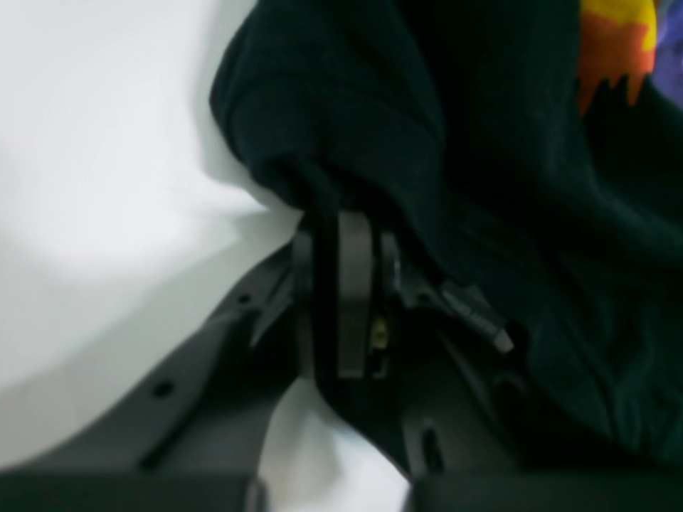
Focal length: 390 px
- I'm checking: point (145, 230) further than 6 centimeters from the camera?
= Yes.
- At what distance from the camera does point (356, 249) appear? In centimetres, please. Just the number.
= 9.4
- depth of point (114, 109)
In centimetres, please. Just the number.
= 10.8
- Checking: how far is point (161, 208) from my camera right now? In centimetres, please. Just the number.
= 10.5
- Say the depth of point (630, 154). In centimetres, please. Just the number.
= 14.9
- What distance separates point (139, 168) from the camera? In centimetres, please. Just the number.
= 10.6
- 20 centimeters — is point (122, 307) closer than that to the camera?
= Yes.
